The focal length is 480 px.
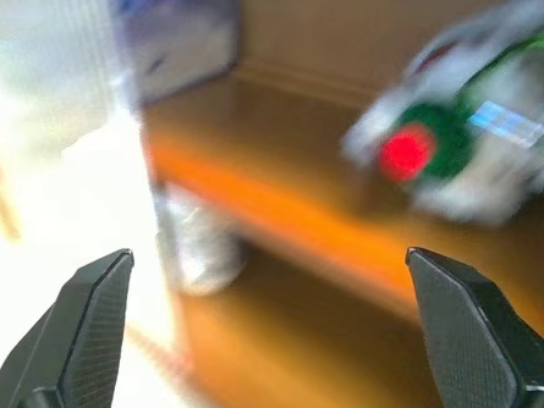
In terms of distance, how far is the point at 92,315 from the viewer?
8.0 centimetres

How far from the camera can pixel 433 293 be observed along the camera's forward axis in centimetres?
10.4

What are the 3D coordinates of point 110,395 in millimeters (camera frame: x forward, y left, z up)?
(87, 31, -36)

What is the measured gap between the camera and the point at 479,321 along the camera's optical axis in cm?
8.4

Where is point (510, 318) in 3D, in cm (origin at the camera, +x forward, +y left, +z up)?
(8.4, -4.0, -2.0)

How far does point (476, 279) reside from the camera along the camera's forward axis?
94 millimetres

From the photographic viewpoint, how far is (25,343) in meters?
0.073

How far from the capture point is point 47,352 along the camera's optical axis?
0.235 feet

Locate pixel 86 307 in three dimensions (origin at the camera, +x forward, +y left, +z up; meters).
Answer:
(0.081, 0.033, -0.018)

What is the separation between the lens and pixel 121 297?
0.099m

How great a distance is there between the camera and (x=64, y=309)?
0.080 meters

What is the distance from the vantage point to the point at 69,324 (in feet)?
0.252
